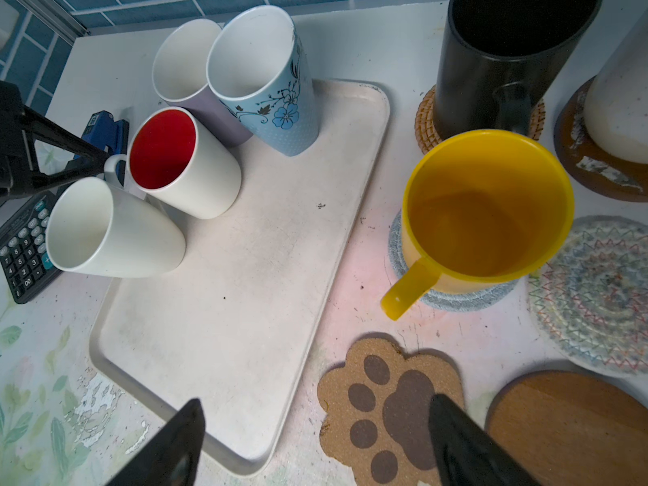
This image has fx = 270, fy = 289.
In this picture, how far from the camera is the point at (327, 267)? Use a full sentence. The point at (327, 267) is at a depth of 0.273 metres.
Give a pixel on a bare paw coaster, and its distance along the optical axis in m. (389, 412), 0.227 metres
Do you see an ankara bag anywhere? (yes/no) No.
Find the depth of the black cup. Use a full sentence. The distance from the camera to the black cup is 0.170 metres.
i need the depth for the whitish woven coaster at (612, 295)
Use a full sentence. The camera depth at the whitish woven coaster at (612, 295) is 0.208 metres.
Find the black calculator. Give the pixel, then the depth in m. (22, 248), 0.382 metres
